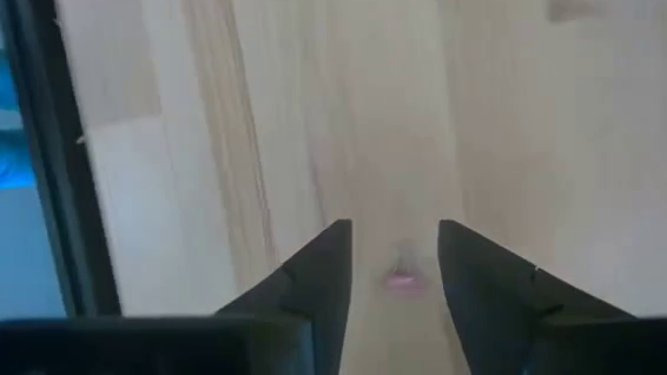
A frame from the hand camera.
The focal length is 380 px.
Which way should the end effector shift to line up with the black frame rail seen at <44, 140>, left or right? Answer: left
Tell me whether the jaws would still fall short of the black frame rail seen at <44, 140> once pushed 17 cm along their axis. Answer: no
